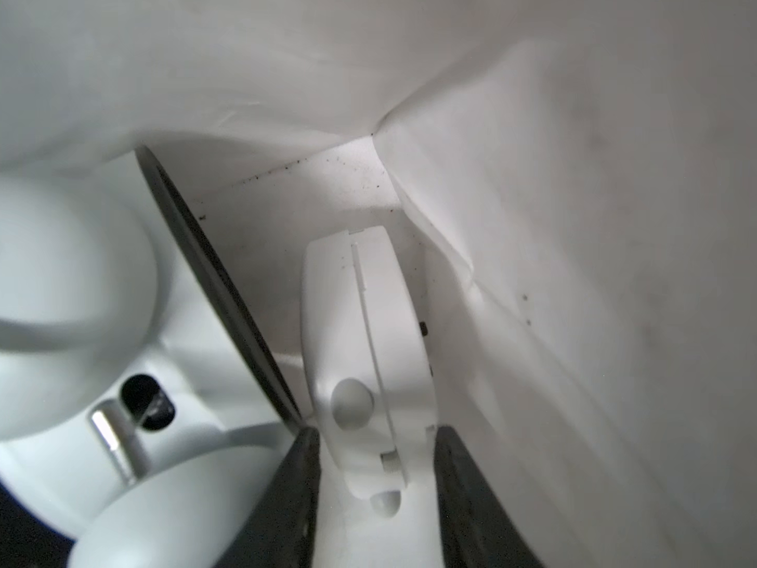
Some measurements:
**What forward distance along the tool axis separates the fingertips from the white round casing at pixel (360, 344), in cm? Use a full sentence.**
The fingertips would draw level with the white round casing at pixel (360, 344) after a forward move of 2.9cm.

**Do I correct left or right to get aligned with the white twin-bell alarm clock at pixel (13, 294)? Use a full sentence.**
Compared with the jaws, the white twin-bell alarm clock at pixel (13, 294) is off to the left.

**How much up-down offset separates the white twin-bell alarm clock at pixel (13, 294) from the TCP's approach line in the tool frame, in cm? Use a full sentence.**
The gripper-frame vertical offset from the gripper line to the white twin-bell alarm clock at pixel (13, 294) comes out to 5.0cm up.

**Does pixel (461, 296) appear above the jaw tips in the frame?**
Yes.

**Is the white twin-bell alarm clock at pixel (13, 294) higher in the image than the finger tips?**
Yes.

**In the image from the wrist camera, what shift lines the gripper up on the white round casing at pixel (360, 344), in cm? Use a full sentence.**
The in-plane displacement between the gripper axis and the white round casing at pixel (360, 344) amounts to 0.3cm to the left and 0.8cm up.

